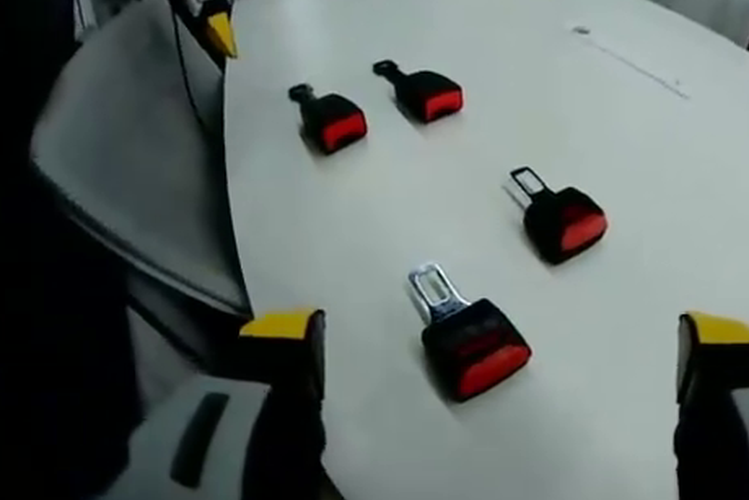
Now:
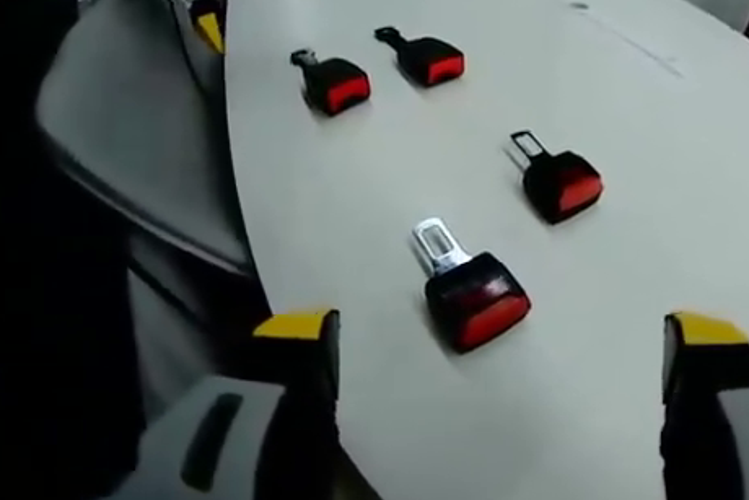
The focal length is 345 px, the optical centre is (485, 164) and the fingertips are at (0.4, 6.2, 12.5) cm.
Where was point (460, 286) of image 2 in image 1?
[459, 334]
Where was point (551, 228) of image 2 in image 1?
[553, 269]
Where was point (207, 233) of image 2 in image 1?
[204, 277]
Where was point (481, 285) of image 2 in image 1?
[479, 334]
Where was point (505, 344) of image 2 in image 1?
[507, 391]
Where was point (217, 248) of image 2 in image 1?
[214, 290]
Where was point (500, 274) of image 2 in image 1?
[499, 322]
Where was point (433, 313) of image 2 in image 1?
[431, 361]
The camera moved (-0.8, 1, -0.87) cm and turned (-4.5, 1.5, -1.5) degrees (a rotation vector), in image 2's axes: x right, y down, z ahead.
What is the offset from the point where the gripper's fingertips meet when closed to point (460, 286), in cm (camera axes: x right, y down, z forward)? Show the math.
Same point in image 1: (459, 334)
Lens distortion: too large to triangulate
Estimated depth ≈ 18.7 cm
Right of the camera ≈ -1.4 cm
Down from the camera ≈ 6.9 cm
Offset = (right, down, depth) − fingertips = (-1.4, 6.9, 18.7) − (0.4, 6.2, 12.5) = (-1.8, 0.7, 6.2) cm
Would closing now pinch that exact spot? no
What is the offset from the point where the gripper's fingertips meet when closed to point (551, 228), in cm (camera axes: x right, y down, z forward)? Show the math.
Same point in image 1: (553, 269)
Lens distortion: too large to triangulate
Estimated depth ≈ 25.3 cm
Right of the camera ≈ 5.0 cm
Down from the camera ≈ 4.8 cm
Offset = (right, down, depth) − fingertips = (5.0, 4.8, 25.3) − (0.4, 6.2, 12.5) = (4.6, -1.4, 12.8) cm
Would closing now pinch that exact spot? no
